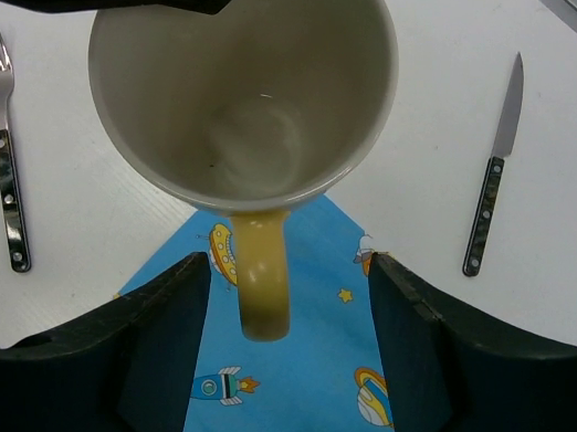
Question: Could you estimate how far the knife at pixel 493,175 is from the camera? A rough figure will do.
Answer: around 16 in

Question: Need the closer of pixel 52,285 and pixel 398,112 to the camera.
Answer: pixel 52,285

Question: Would you say pixel 210,3 is behind pixel 422,270, depth-wise, from the camera's view? Return a boolean.
Answer: false

Question: Give the 3D distance separating the knife at pixel 493,175 and pixel 422,270. A rough figure will do.
Answer: around 4 in

